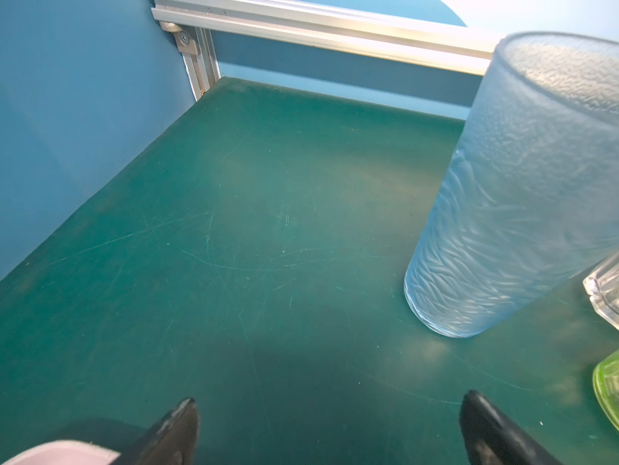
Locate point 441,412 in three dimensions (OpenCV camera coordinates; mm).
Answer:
(77, 97, 137)

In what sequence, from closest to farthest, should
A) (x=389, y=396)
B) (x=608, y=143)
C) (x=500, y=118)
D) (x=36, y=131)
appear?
(x=608, y=143) < (x=500, y=118) < (x=389, y=396) < (x=36, y=131)

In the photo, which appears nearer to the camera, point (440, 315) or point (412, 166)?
point (440, 315)

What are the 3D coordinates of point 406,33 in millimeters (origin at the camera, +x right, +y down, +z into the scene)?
(98, -183, 268)

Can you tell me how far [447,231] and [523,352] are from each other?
11.5 cm

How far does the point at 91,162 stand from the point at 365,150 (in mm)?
280

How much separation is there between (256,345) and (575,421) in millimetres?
198

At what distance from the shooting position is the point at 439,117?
35.5 centimetres

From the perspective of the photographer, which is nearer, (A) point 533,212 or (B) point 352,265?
(A) point 533,212

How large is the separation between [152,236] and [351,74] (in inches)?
11.79

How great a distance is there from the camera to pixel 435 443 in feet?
0.422

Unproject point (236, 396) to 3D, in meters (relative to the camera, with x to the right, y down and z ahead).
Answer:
(-0.041, 0.087, 0.145)

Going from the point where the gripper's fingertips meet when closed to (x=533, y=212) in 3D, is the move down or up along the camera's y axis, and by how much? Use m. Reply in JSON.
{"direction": "up", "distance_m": 0.065}

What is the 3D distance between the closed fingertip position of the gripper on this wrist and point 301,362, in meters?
0.069

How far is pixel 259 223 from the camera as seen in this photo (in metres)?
0.227

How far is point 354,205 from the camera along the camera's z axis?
0.243 meters

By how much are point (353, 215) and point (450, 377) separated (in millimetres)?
138

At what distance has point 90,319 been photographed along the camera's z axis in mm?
174

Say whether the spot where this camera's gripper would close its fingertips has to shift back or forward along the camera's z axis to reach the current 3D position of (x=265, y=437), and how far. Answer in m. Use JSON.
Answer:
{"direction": "forward", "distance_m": 0.043}

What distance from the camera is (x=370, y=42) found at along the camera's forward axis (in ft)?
0.922

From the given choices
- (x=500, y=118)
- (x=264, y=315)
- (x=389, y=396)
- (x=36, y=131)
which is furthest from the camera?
(x=36, y=131)

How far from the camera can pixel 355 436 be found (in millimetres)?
131

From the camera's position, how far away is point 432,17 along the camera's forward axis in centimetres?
29.7

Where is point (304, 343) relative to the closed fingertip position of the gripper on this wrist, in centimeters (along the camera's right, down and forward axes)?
(-0.9, 0.9, 7.4)

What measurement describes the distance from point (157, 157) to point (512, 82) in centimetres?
29.5

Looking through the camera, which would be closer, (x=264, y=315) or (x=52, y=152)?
(x=264, y=315)

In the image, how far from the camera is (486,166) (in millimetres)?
93
